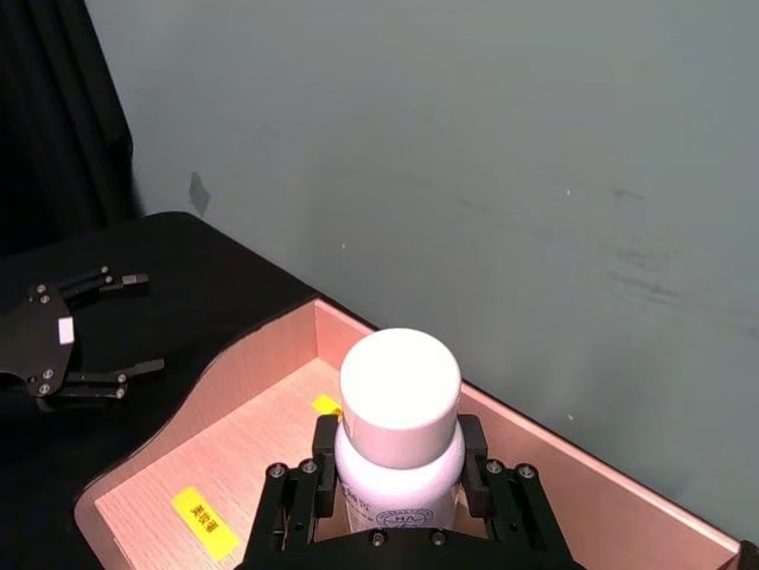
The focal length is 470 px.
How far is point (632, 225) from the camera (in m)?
0.313
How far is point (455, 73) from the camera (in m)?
0.359
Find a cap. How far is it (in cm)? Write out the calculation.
Position in the image: (399, 382)
Endpoints: (401, 328), (401, 469)
Apparent size = 469 - 328 = 141 px
True size ≈ 3.9 cm
Distance from the camera = focal length × true size / apparent size = 470 × 3.9 / 141 = 13.0 cm
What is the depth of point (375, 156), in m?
0.451
